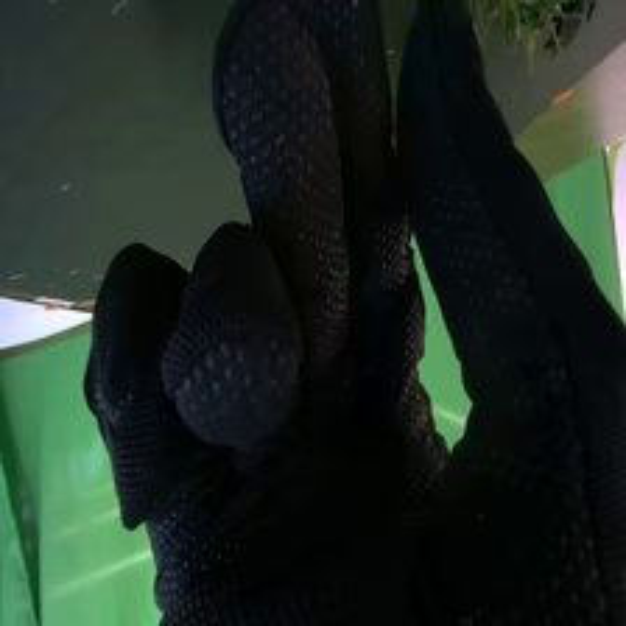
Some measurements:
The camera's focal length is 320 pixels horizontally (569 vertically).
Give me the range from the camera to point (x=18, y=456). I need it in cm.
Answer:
Seen from the camera, point (x=18, y=456) lies at a depth of 74.4 cm.
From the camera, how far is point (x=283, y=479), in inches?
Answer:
The camera is separated from point (x=283, y=479) by 3.0 in.
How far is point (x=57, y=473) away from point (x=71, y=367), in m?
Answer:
Going straight from point (x=57, y=473) to point (x=71, y=367) covers 0.145 m.
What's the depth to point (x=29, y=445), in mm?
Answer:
The range from the camera to point (x=29, y=445) is 750 mm.
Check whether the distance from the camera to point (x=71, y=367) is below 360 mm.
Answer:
No
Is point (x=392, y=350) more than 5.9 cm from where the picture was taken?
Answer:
Yes
